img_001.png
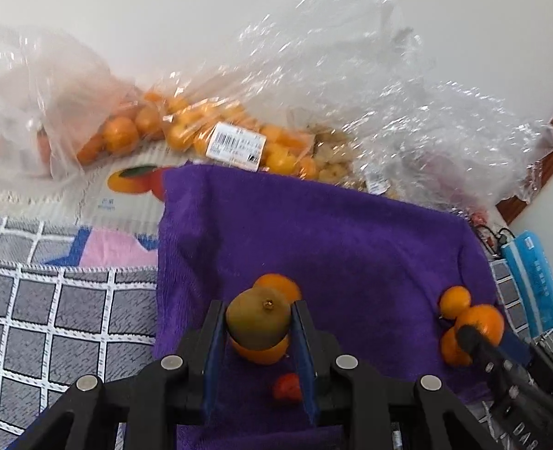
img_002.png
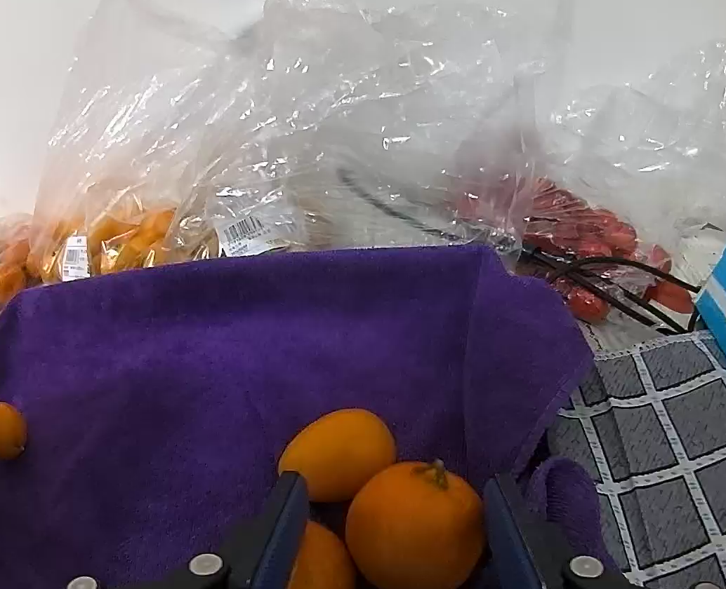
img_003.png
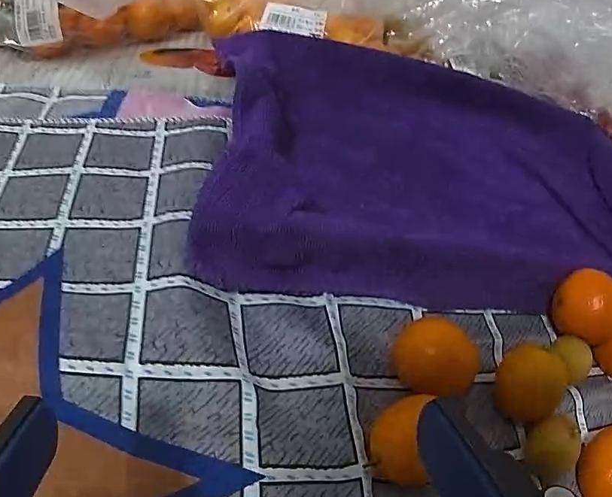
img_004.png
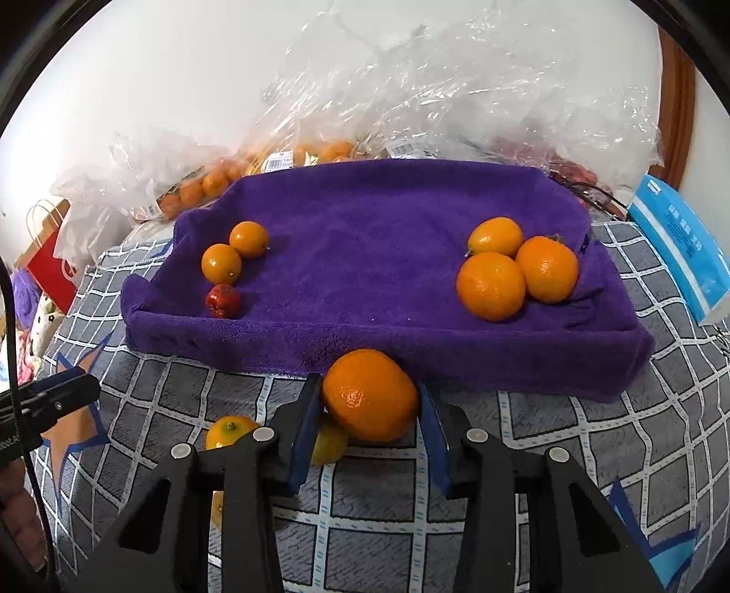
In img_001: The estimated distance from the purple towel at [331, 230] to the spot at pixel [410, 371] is 15cm.
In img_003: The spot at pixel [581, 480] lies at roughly 16cm from the camera.
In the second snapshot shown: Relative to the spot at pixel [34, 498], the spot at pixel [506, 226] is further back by 8cm.
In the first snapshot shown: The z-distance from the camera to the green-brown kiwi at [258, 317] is 10cm.
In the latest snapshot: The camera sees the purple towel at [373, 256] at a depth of 20cm.
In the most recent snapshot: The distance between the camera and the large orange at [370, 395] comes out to 10cm.
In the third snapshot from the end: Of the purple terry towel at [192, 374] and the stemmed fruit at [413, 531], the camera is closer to the stemmed fruit.
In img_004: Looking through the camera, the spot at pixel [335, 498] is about 11cm away.
